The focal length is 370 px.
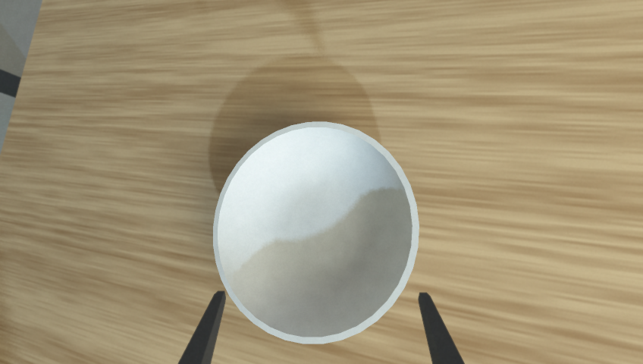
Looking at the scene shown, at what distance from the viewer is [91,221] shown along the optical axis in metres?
0.268

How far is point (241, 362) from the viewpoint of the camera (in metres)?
0.209

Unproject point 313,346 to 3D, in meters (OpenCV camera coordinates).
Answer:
(-0.004, 0.088, 0.197)

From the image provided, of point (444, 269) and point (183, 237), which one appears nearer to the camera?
point (444, 269)

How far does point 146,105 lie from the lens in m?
0.270

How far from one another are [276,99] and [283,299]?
4.75 inches

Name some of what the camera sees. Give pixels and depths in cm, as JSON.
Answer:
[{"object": "bowl", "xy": [315, 233], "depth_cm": 20.4}]

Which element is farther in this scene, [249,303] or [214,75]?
[214,75]

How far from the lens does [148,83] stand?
0.273 meters

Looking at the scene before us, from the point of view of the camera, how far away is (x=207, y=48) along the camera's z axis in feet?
0.854

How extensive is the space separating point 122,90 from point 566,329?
1.036ft

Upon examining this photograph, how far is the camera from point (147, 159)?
0.260 meters

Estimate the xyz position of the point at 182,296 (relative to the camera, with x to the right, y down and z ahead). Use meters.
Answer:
(-0.087, 0.072, 0.230)

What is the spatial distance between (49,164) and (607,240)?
37.0 cm

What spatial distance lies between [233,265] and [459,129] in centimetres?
14.0

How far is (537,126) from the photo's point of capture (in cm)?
17.9

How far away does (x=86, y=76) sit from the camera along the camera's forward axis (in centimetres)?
29.8

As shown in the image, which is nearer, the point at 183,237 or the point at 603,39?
the point at 603,39
